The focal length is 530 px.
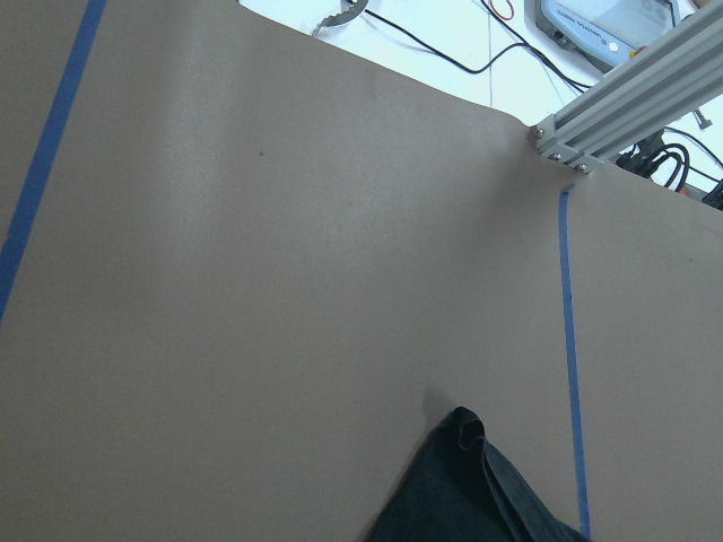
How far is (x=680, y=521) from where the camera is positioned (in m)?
0.430

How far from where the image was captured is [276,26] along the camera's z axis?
39.4 centimetres

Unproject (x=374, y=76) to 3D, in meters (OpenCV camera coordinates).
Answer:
(0.010, -0.160, 0.424)

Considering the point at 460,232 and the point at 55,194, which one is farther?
the point at 460,232

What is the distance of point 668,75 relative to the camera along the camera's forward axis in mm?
379

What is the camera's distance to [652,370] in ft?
1.543

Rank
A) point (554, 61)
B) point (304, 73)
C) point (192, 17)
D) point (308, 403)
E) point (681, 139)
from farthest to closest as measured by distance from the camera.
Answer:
point (681, 139) > point (554, 61) > point (304, 73) > point (192, 17) > point (308, 403)

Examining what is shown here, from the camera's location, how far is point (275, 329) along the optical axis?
32.5cm

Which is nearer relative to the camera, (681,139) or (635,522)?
(635,522)

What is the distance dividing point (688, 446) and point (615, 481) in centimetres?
10.3

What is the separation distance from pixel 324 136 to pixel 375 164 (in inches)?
1.72

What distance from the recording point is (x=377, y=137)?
40.8 cm

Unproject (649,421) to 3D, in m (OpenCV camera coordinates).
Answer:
(0.245, 0.126, 0.448)

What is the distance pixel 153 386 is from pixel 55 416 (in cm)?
4.7

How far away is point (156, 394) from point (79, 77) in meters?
0.196

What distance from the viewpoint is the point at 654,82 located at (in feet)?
1.272

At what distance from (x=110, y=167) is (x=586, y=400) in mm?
386

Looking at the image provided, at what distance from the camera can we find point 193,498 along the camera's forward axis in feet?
0.913

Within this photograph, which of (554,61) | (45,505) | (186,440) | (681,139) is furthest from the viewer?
(681,139)

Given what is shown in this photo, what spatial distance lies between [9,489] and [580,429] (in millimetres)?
376

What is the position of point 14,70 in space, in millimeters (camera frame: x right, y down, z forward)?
(-201, -117, 301)

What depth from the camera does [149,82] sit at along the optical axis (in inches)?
13.21

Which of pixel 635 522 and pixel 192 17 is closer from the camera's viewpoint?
pixel 192 17
